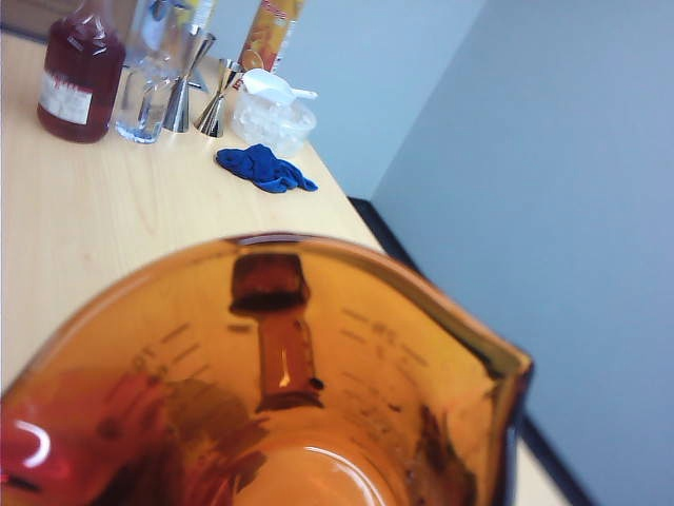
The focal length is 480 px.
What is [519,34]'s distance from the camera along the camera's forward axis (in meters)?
1.88

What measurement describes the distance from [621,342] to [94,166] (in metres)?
1.52

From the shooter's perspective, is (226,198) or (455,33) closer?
(226,198)

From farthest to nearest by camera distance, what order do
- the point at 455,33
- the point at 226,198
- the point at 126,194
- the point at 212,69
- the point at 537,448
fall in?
the point at 455,33 > the point at 537,448 > the point at 212,69 > the point at 226,198 > the point at 126,194

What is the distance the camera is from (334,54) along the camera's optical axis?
1.96 metres

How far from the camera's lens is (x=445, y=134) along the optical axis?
2198 millimetres

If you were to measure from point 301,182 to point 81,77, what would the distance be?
0.37 meters

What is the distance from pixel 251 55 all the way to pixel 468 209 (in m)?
1.29

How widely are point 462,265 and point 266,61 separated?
1325mm

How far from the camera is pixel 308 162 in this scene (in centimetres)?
95.9

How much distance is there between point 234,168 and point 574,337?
1349 millimetres

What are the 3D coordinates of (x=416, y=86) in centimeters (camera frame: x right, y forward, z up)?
(34.1, 222.8, 76.3)

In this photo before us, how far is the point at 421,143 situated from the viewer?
7.673 feet

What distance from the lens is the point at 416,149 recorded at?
236.8cm

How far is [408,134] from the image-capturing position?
95.42 inches

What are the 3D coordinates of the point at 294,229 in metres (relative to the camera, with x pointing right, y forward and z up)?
(-0.076, 0.746, 0.035)

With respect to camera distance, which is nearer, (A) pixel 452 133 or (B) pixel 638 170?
(B) pixel 638 170

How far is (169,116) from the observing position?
0.79 m

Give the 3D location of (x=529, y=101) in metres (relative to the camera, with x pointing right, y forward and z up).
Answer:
(0.709, 1.832, 0.570)

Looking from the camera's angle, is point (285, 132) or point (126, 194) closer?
point (126, 194)

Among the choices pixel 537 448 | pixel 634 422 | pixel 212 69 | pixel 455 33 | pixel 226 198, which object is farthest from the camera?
pixel 455 33

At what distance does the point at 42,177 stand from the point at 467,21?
196.0 centimetres

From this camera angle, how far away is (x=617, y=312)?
1.51m
